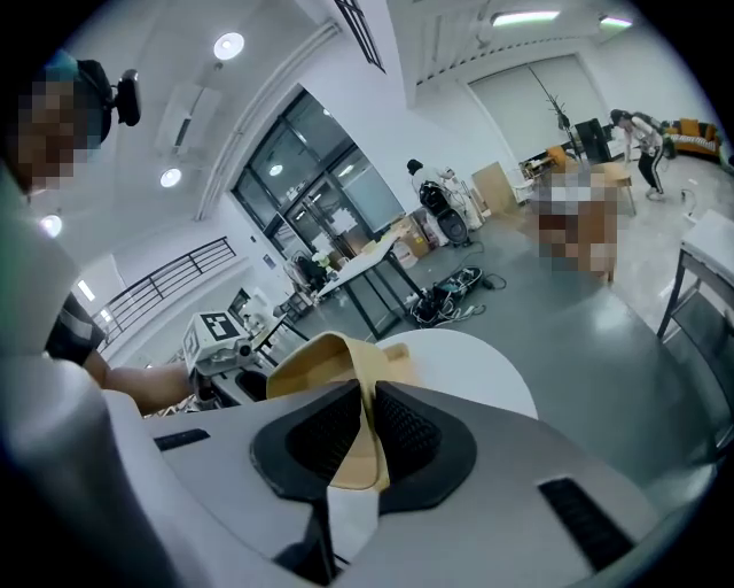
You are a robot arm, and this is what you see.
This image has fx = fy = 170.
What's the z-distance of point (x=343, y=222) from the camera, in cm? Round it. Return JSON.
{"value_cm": 380}
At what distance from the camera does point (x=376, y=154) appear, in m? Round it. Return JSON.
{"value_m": 2.69}
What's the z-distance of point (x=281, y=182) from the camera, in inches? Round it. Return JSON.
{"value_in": 140}
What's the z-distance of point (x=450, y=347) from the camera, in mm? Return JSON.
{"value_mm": 330}
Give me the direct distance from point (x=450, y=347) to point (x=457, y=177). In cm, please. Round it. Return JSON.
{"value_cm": 312}
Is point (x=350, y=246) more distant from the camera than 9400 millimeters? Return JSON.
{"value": false}
